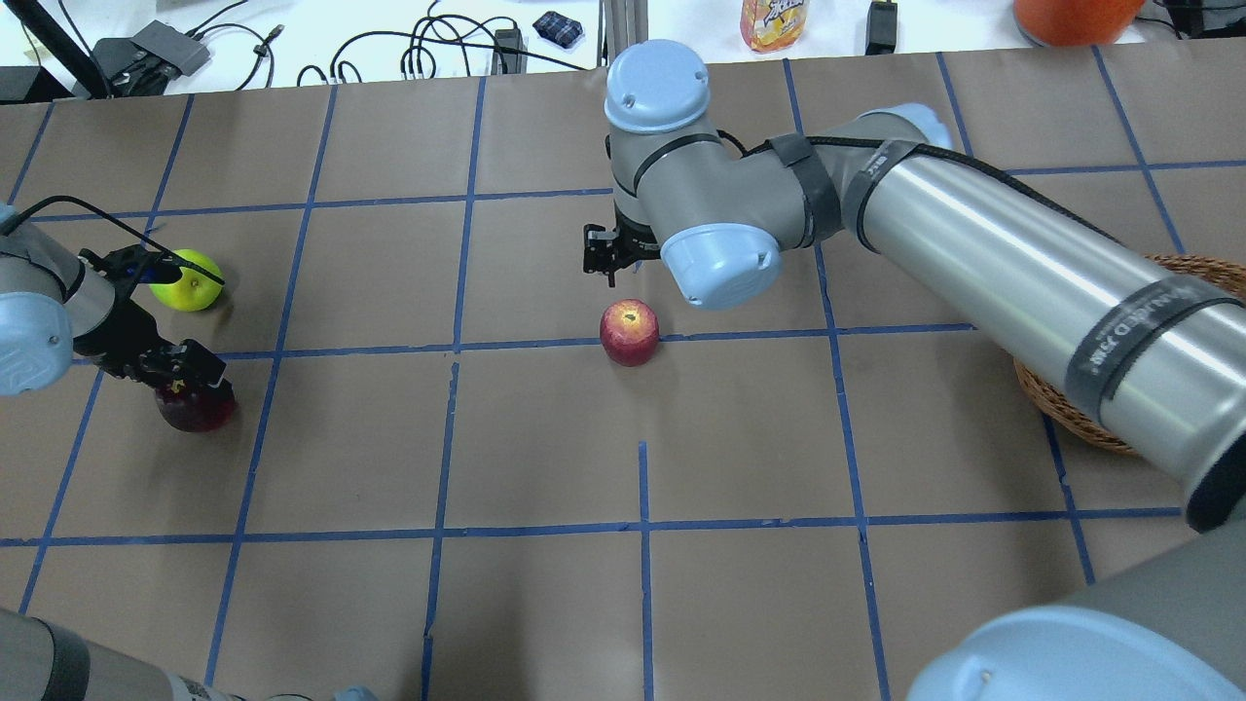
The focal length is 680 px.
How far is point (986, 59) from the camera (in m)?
1.05
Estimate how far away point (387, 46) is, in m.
1.24
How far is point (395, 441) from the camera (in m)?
0.84
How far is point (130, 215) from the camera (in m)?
1.02
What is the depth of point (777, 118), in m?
1.02
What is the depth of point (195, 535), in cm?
80.6
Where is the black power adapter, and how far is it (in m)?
(881, 29), 1.153 m
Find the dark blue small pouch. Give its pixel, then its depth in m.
(560, 30), 1.209 m
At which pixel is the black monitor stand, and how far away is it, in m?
(18, 85), 1.171 m
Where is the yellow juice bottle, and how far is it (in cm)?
(766, 26), 114.9 cm
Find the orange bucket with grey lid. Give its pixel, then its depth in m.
(1064, 23), 1.096 m
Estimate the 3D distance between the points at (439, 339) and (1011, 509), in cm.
72.4
